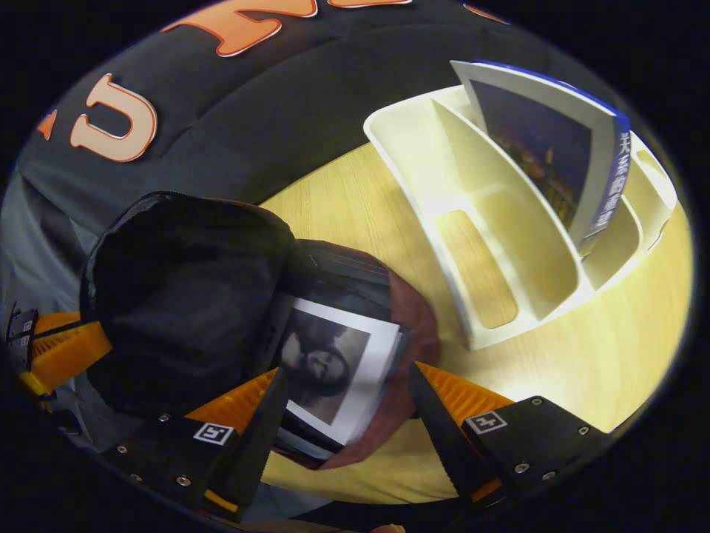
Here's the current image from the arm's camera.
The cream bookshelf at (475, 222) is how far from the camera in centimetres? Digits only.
29.0
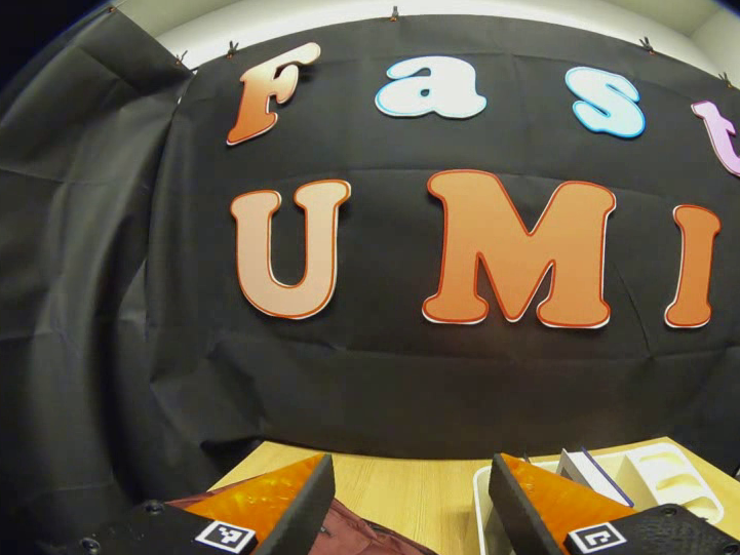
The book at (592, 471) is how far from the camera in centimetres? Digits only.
26.5
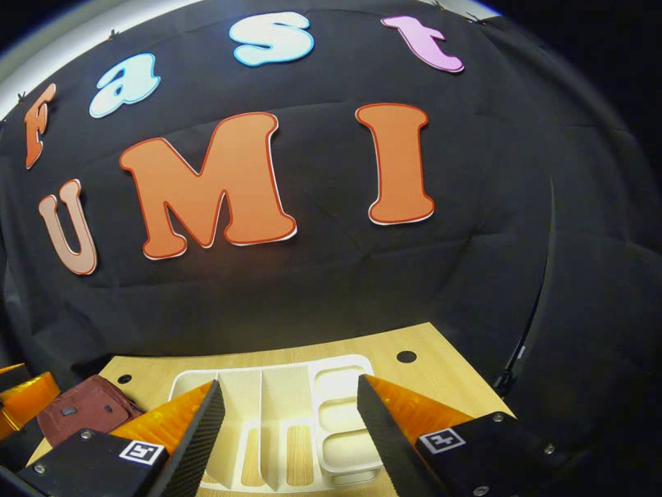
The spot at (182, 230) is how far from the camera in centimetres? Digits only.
49.9
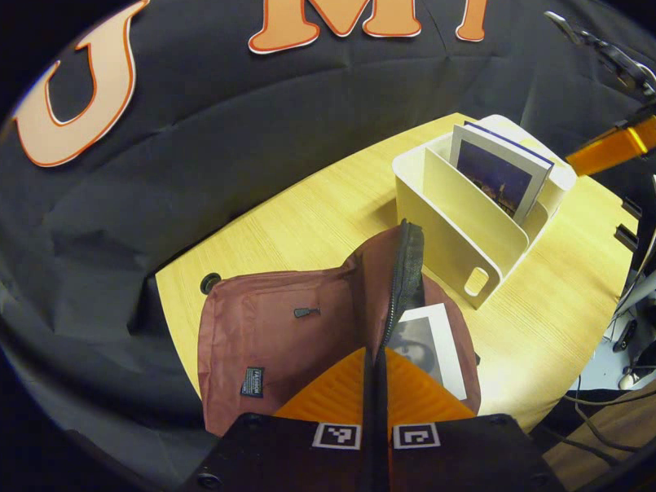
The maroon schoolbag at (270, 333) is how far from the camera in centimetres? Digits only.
34.0
